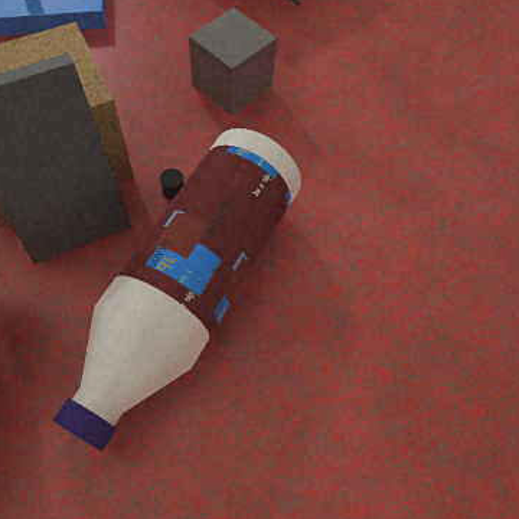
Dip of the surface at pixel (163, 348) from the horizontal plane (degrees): 46°
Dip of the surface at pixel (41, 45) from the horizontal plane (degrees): 0°
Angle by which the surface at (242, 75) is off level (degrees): 90°
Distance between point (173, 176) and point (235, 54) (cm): 10.0 cm
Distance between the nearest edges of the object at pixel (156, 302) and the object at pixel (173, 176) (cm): 1.5 cm
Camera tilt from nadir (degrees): 28°
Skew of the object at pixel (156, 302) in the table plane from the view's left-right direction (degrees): 62°
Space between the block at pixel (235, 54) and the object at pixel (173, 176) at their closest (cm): 7.5 cm
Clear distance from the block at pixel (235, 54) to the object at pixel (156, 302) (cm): 5.9 cm
